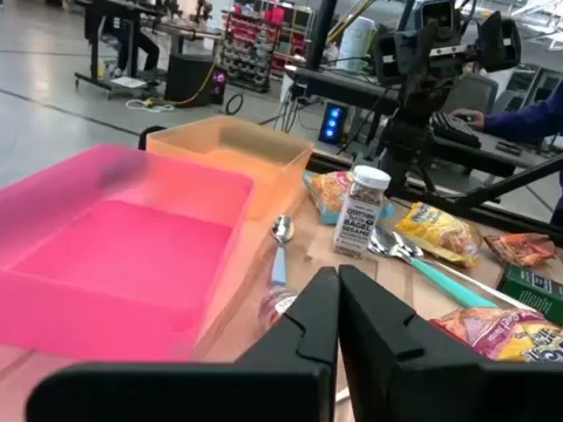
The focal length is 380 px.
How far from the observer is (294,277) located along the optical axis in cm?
40.9

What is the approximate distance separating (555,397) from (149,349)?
0.251 meters

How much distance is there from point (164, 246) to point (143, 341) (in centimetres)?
17.6

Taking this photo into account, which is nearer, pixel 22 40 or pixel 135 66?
pixel 135 66

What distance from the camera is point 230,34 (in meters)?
5.032

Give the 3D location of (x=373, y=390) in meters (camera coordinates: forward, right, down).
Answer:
(0.069, 0.017, 0.034)

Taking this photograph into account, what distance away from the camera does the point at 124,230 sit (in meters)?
0.421

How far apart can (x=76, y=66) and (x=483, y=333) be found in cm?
610.2

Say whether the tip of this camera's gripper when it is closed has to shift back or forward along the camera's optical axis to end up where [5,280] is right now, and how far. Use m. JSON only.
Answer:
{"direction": "forward", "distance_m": 0.121}

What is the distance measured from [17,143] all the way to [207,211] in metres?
3.042

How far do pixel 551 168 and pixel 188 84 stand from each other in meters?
4.658

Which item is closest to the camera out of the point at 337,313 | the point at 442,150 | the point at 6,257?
the point at 337,313

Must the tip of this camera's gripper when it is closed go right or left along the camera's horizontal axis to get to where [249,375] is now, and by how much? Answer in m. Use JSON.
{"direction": "left", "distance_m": 0.019}

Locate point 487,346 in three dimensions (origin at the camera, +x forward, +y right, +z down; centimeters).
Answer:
(31.8, 17.9, 11.8)

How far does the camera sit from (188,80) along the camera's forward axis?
4.727 meters

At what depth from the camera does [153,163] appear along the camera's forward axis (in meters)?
0.459

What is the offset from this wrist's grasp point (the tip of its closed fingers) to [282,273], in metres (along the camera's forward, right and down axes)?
(0.276, -0.015, 0.043)

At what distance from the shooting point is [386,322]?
0.228 feet

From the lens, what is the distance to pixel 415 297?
421mm

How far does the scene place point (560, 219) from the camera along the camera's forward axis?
0.762 metres

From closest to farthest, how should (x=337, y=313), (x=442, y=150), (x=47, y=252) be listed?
1. (x=337, y=313)
2. (x=47, y=252)
3. (x=442, y=150)

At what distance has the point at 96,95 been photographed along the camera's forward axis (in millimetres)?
4465

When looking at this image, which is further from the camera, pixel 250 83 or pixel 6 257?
pixel 250 83

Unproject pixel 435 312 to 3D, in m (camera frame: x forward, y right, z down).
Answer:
(0.400, 0.167, 0.110)

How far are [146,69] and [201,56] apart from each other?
959 millimetres

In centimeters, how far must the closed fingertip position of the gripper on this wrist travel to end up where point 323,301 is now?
3.0

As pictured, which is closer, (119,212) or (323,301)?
(323,301)
